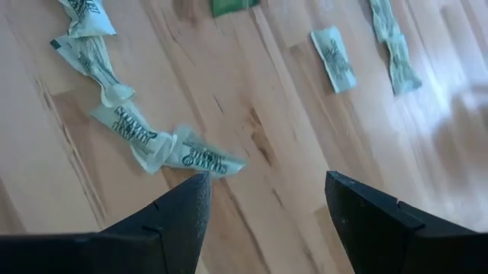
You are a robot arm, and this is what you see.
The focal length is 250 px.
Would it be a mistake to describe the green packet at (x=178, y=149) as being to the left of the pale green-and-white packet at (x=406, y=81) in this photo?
no
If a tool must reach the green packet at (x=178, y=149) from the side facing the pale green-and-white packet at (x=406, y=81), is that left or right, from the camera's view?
right
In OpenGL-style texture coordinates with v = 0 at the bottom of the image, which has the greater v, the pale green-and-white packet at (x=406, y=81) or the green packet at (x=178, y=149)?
the pale green-and-white packet
